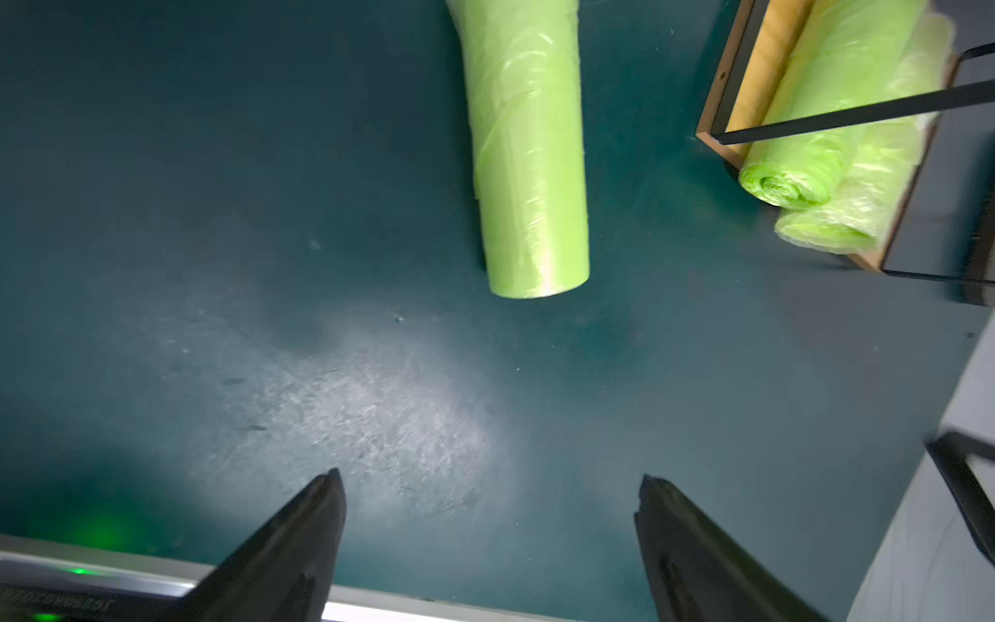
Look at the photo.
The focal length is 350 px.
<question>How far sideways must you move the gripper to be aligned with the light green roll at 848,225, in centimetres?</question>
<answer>right: 23.0 cm</answer>
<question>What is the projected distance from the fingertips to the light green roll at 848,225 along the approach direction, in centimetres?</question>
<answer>around 15.9 cm</answer>
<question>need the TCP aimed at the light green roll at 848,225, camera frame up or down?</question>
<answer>up</answer>
